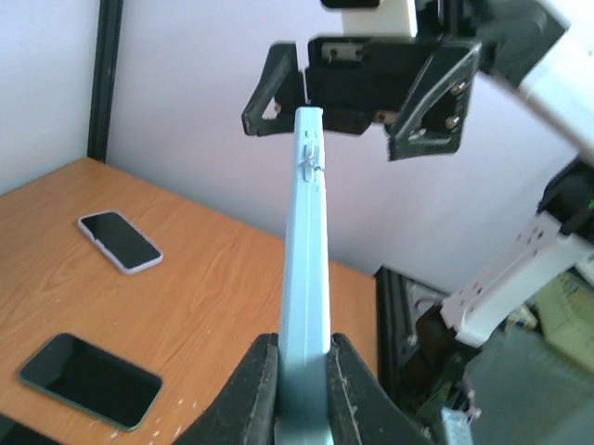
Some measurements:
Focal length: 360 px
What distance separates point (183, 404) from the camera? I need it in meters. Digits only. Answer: 0.446
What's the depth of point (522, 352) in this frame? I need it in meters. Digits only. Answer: 0.793
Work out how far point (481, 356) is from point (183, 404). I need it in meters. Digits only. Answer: 0.589
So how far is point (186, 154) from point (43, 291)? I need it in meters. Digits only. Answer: 0.422
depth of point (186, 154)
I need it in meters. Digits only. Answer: 0.822
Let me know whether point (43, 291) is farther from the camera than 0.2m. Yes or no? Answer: yes
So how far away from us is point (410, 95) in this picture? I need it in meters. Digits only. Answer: 0.196
